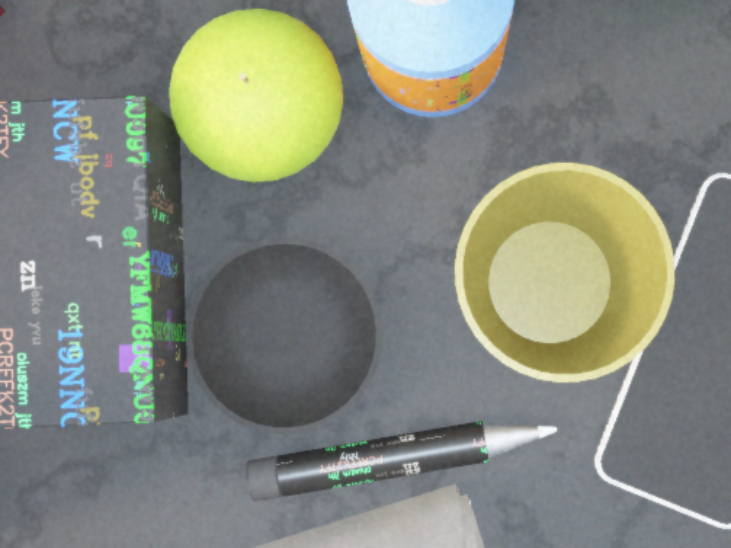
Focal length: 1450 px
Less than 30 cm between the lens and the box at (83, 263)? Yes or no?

no

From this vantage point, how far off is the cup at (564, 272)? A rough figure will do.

66 cm

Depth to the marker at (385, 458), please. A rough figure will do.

65 cm

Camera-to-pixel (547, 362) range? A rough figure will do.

60 cm

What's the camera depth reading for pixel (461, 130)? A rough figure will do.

67 cm

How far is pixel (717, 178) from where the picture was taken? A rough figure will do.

66 cm

